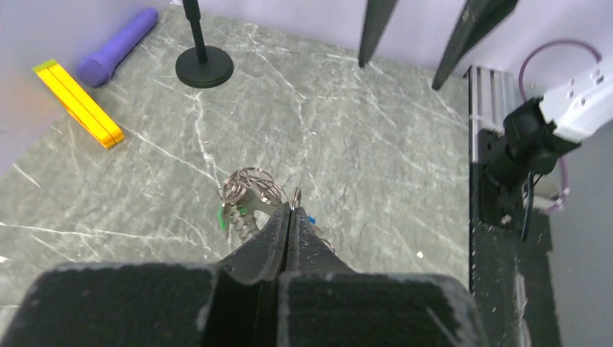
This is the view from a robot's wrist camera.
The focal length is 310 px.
(1) Keeping the yellow block located at (77, 101) where it is, which way must the black stand located at (205, 65) be moved to reach it, right or left?
Solution: Left
(2) Using the black stand located at (205, 65) as the anchor, say whether the purple cylinder is right or left of it in the image.
Solution: Left
(3) Is the yellow block located at (77, 101) narrower than a width of 0.8 inches?
Solution: Nope
